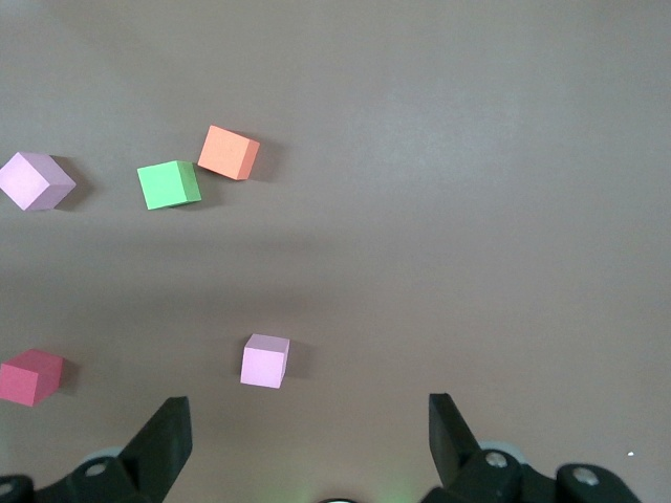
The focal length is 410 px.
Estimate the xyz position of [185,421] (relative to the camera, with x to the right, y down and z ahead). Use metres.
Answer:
(-0.054, 0.060, 0.143)

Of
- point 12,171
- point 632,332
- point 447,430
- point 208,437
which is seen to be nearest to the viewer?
point 447,430

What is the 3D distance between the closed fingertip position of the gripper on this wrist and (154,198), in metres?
0.509

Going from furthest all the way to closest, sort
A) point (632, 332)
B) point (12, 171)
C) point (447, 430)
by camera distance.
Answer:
point (632, 332)
point (12, 171)
point (447, 430)

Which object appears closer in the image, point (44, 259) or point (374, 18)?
point (374, 18)

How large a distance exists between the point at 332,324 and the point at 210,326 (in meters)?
0.207

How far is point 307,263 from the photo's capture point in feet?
2.147

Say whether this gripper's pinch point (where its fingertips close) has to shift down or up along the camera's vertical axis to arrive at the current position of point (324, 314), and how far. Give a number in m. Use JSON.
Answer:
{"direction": "down", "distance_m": 0.042}

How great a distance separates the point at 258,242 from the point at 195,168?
0.499 feet

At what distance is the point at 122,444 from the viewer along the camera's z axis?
72.8 cm

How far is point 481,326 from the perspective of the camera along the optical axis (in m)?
0.659

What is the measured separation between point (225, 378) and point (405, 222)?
0.403 m

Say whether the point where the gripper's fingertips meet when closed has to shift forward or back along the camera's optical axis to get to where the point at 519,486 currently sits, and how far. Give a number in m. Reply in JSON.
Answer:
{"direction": "back", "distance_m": 0.068}

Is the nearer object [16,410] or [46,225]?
[46,225]

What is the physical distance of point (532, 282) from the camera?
642 mm

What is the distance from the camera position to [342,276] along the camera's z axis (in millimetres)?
655

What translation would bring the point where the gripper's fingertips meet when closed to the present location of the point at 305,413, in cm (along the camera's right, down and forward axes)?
(-4.6, 21.8, 53.8)

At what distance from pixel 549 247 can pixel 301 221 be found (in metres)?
0.391

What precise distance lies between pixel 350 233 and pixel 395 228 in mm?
71

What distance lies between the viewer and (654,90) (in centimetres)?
58.2

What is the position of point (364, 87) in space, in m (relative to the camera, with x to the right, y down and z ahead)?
(0.039, -0.247, 0.602)

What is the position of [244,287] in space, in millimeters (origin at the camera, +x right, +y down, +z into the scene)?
(-153, 57, 667)

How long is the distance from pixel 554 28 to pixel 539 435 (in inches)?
25.37

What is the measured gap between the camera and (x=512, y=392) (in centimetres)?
67.7

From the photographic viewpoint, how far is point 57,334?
2.283 ft

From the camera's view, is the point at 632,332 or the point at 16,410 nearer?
the point at 632,332

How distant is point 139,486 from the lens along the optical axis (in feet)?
0.367
